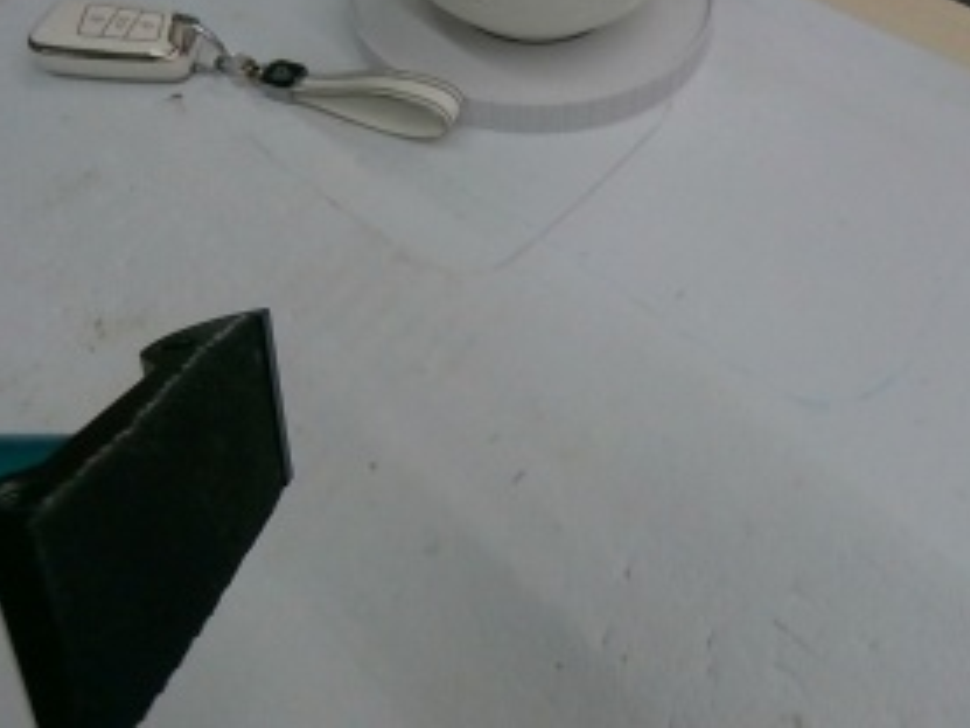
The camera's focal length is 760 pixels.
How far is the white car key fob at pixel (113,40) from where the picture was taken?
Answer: 31.3 cm
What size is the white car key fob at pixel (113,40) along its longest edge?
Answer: 6.5 cm
